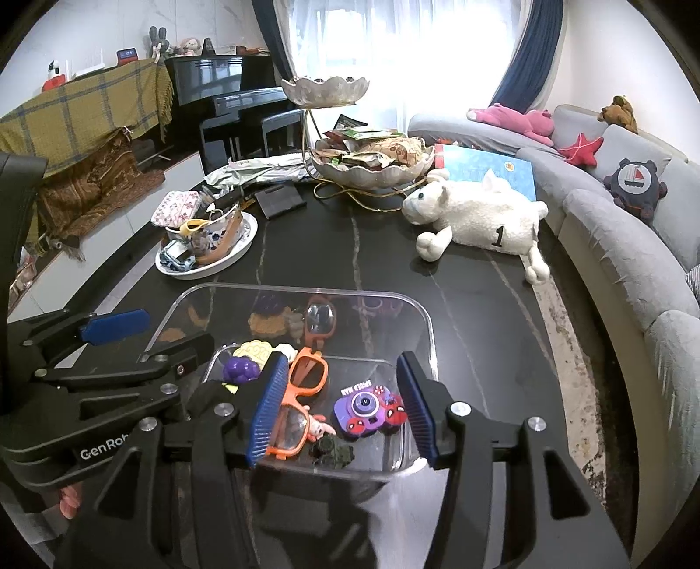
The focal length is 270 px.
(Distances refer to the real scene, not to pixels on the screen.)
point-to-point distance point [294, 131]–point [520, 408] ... 279.6 cm
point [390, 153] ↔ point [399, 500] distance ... 55.5 cm
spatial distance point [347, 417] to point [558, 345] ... 90.7 cm
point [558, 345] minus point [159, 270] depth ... 31.2 cm
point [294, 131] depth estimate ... 235.5 cm
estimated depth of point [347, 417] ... 21.8 cm
